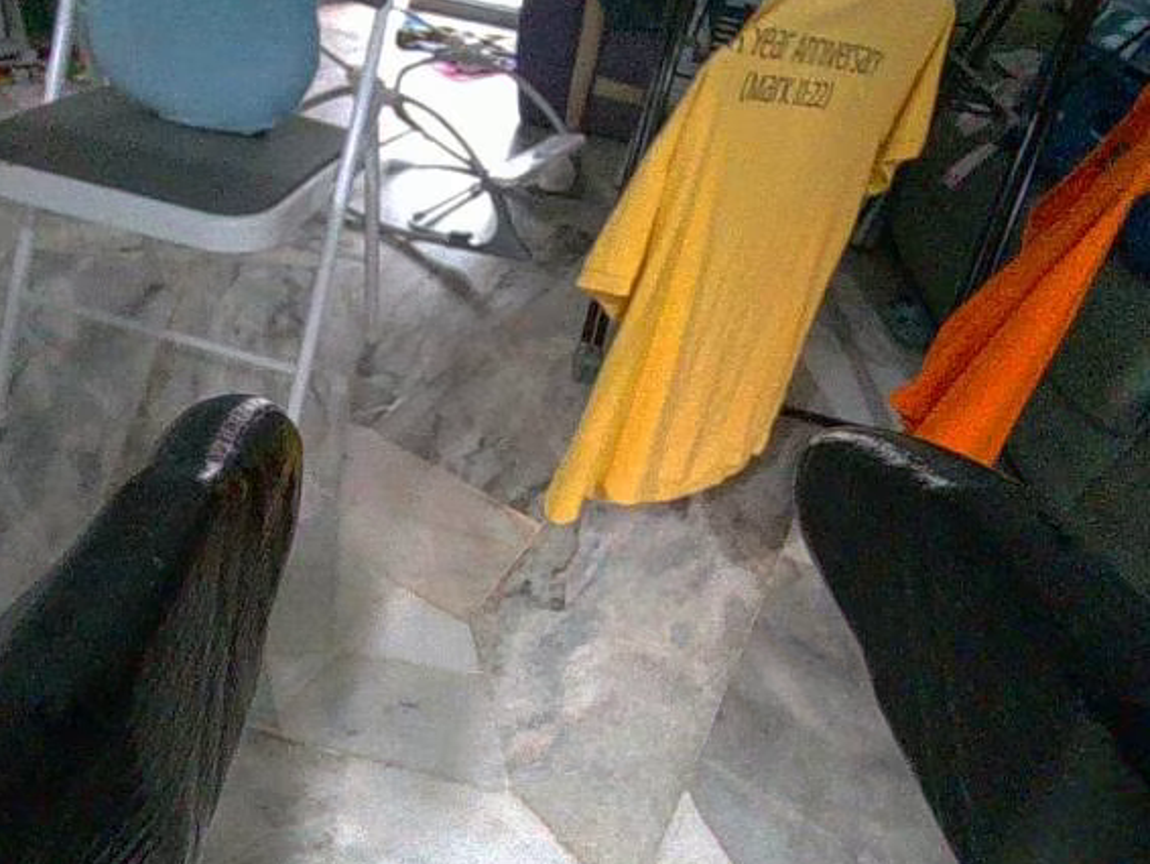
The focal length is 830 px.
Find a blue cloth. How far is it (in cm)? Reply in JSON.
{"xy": [200, 15], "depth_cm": 94.0}
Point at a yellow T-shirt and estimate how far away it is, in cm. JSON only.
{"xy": [714, 259], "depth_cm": 82.0}
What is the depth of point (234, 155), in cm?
95.9
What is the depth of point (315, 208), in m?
1.00
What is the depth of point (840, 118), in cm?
81.1
